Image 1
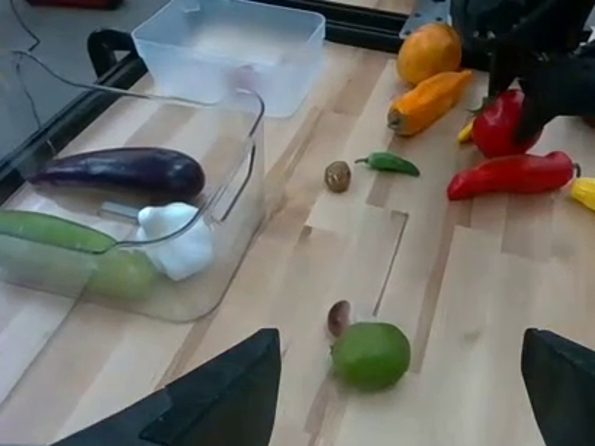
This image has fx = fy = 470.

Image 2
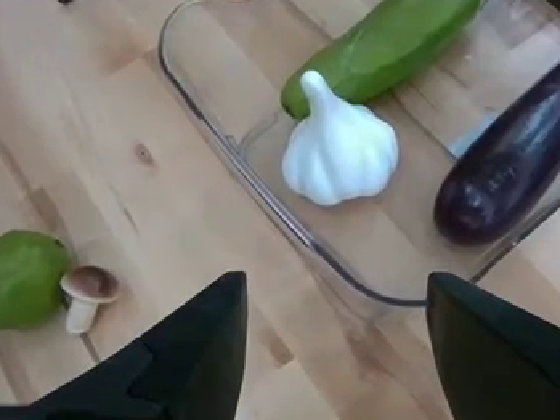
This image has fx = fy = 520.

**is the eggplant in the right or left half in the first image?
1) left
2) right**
1)

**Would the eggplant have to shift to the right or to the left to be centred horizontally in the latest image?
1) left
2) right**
1)

